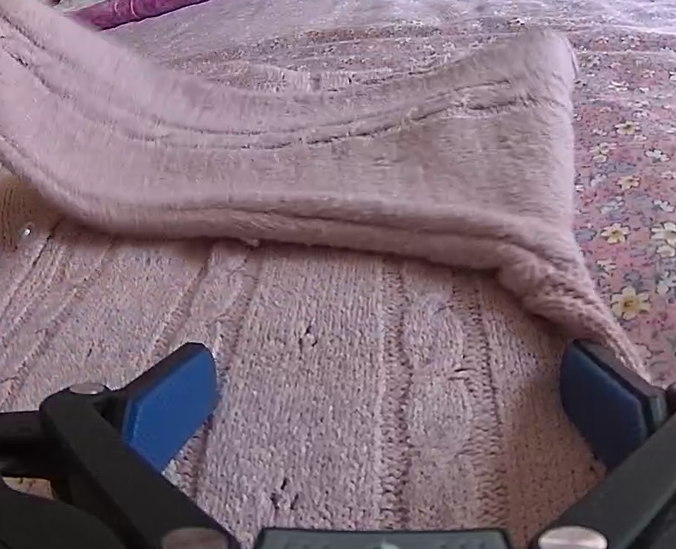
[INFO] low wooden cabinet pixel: Low wooden cabinet not found
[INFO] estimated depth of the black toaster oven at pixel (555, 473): Not in view
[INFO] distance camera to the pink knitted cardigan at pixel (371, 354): 16.3 cm
